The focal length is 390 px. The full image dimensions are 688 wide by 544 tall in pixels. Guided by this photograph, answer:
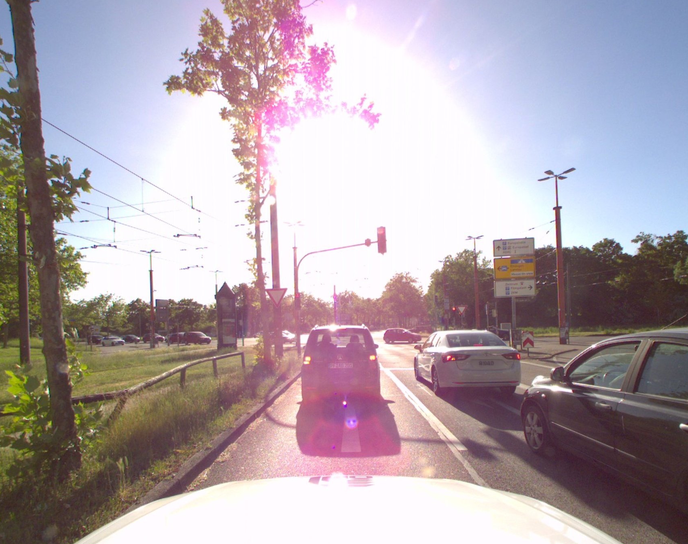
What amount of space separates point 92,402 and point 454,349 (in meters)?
6.77

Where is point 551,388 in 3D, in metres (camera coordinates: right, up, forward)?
(2.31, -1.29, 4.31)

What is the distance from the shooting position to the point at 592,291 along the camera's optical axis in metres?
60.2

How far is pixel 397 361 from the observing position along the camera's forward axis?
697 inches

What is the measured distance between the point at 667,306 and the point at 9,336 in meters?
95.8

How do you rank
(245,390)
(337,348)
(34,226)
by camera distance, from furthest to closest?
(337,348) → (245,390) → (34,226)

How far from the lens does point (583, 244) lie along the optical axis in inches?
2800

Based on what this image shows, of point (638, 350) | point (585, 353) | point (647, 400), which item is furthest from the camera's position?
point (585, 353)

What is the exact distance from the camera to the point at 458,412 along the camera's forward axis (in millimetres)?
6833

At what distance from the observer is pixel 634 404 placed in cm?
309

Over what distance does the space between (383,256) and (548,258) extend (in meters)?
57.4

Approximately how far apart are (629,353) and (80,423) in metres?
5.15

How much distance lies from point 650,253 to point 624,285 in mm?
5785

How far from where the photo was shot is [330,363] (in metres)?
7.95

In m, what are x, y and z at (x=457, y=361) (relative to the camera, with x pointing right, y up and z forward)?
(2.39, -1.87, 8.15)

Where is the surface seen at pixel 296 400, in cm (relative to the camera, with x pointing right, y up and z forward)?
(-105, -275, 825)

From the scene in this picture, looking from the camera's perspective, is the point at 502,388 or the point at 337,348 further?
the point at 337,348

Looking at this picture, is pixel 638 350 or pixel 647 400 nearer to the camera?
pixel 647 400

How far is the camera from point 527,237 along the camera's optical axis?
74.3 feet

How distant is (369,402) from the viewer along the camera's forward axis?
7.77 m

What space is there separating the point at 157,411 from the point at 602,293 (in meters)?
68.4

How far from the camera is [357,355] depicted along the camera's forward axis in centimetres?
798

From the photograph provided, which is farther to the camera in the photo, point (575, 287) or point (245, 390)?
point (575, 287)
